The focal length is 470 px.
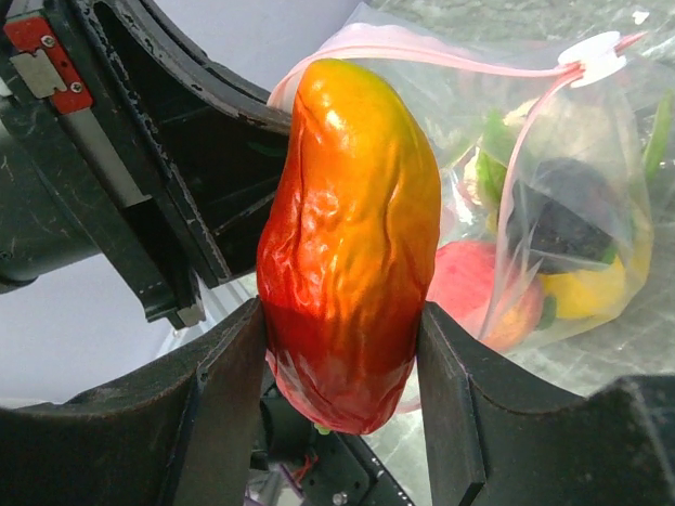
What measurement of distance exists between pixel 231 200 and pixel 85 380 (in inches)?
24.43

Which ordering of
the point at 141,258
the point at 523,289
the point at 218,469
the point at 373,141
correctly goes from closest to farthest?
1. the point at 218,469
2. the point at 373,141
3. the point at 141,258
4. the point at 523,289

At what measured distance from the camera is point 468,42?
0.466 m

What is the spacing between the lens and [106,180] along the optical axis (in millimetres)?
123

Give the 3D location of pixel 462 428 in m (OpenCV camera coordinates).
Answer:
(0.020, 0.028, 0.074)

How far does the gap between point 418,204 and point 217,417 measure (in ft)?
0.230

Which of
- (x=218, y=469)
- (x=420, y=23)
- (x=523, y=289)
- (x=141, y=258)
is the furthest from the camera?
(x=420, y=23)

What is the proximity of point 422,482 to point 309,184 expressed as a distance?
35.4 cm

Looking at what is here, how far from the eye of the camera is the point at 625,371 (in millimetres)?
311

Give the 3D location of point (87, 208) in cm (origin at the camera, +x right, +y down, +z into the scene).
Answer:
(-6.4, -1.1, 12.4)

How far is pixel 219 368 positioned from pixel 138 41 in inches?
3.16

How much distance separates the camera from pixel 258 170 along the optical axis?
0.164m

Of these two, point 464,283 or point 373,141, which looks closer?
point 373,141

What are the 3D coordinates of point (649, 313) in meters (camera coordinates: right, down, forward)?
(0.215, 0.042, 0.309)

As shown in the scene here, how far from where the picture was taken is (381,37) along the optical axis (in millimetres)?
141

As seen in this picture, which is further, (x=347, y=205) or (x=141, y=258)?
(x=141, y=258)

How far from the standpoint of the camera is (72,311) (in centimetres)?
60.2

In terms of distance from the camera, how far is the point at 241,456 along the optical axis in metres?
0.105

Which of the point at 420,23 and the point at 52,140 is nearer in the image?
the point at 52,140

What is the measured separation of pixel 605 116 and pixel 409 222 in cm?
23.5

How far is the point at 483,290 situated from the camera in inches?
10.28

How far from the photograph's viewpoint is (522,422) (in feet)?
0.161

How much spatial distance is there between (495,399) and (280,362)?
0.079m
